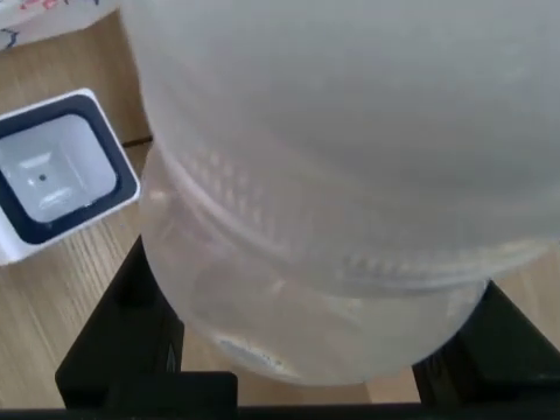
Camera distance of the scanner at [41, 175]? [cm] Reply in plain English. From the lens, the scanner at [41, 175] is about 24.9 centimetres away.
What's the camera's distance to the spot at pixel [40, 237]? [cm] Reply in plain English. From where the picture was taken, the spot at pixel [40, 237] is about 24.5 centimetres away.
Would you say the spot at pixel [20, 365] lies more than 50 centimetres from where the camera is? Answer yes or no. no
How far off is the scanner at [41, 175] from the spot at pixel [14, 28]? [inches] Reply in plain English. A straight line from the spot at pixel [14, 28] to the scanner at [41, 175] would be 3.9 inches long.
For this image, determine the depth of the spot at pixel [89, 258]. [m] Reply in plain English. The depth of the spot at pixel [89, 258] is 0.321 metres.
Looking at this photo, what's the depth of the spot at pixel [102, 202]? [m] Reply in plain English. The depth of the spot at pixel [102, 202] is 0.271 metres.
